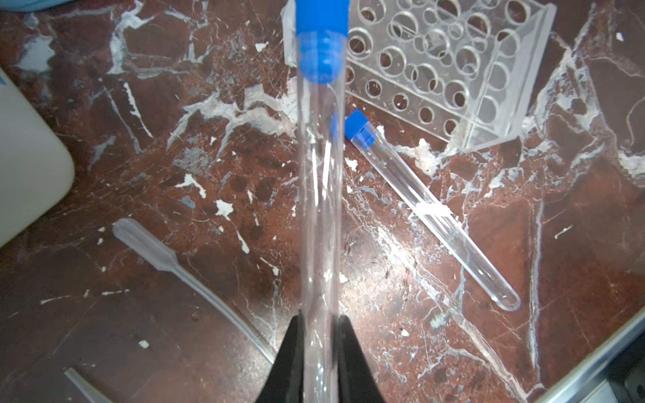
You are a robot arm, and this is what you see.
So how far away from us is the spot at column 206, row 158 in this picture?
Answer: 5.2 inches
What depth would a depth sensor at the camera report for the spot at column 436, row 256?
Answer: 6.0 inches
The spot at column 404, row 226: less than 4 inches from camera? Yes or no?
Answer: No
